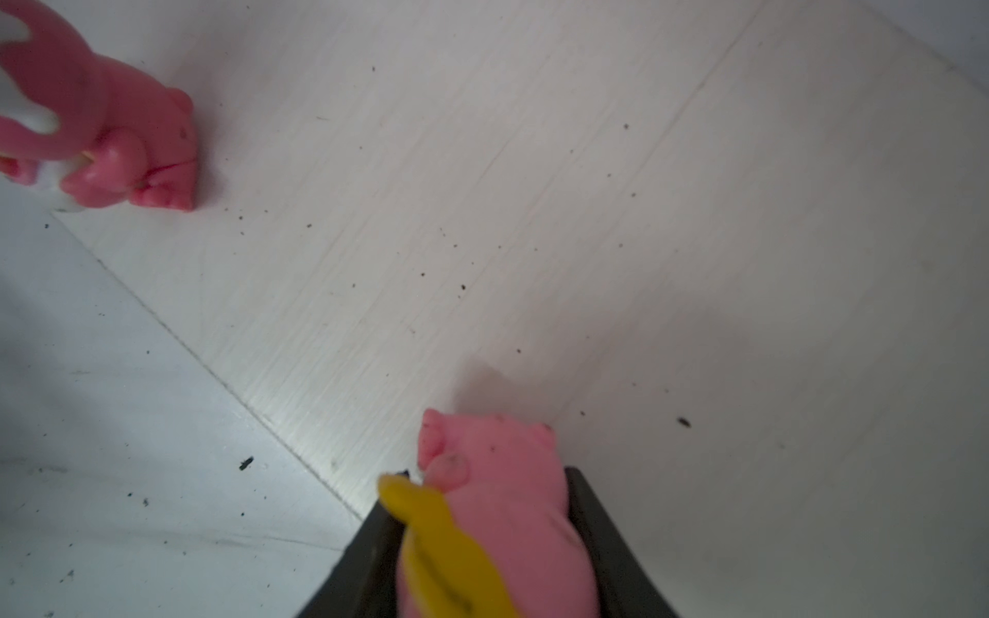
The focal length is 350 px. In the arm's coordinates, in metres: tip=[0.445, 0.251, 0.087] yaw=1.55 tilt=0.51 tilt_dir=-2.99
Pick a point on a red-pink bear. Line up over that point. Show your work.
Red-pink bear: pixel (107, 155)
Going straight down, the gripper lands at: (480, 474)
Gap right in the image: about -0.094 m
Gap up in the image: about 0.083 m
Image right, in the arm's axes = (cos(yaw), sin(yaw)) = (cos(1.55), sin(1.55)) = (0.021, 1.000)
Image up, in the arm's axes = (-sin(yaw), cos(yaw)) = (-1.000, 0.021)
Move = gap right * image right + gap up * image up = -0.094 * (0.021, 1.000) + 0.083 * (-1.000, 0.021) = (-0.085, -0.092) m
Target = tip + move = (0.445, 0.251) + (-0.085, -0.092) = (0.360, 0.159) m
Length of the move = sqrt((-0.085)^2 + (-0.092)^2) = 0.125 m
Already lined up (within 0.02 m)? 0.125 >= 0.02, so no
